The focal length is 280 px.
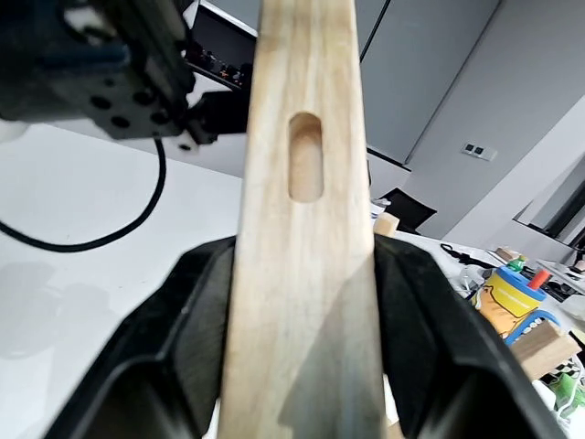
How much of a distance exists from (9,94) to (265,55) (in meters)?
0.097

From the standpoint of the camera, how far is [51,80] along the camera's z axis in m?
0.097

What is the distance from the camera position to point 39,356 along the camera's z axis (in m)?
0.255

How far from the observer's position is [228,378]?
0.223 feet

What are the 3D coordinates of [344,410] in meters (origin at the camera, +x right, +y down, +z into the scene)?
(0.011, 0.042, 0.066)

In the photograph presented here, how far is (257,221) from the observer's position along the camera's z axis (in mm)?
82

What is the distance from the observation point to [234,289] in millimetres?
75

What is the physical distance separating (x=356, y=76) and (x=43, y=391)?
334 mm

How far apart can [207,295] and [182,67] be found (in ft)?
0.385

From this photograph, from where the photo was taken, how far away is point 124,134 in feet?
0.408

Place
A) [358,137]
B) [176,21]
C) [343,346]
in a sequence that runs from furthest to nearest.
[176,21] > [358,137] > [343,346]

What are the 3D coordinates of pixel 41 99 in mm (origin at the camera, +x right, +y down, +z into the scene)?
(-98, -50, 105)

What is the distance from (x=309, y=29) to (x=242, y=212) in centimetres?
7.9

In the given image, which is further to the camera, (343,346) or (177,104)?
(177,104)

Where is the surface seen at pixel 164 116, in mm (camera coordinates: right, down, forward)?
(-57, -49, 120)

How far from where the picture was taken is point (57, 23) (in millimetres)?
88

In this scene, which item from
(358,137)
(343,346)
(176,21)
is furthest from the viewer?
(176,21)

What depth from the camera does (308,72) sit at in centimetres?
10.0

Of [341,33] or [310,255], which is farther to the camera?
[341,33]

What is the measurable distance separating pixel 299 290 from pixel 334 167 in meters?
0.040

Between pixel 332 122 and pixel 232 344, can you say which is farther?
pixel 332 122

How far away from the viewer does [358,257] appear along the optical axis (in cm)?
7.8

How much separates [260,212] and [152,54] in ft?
0.262
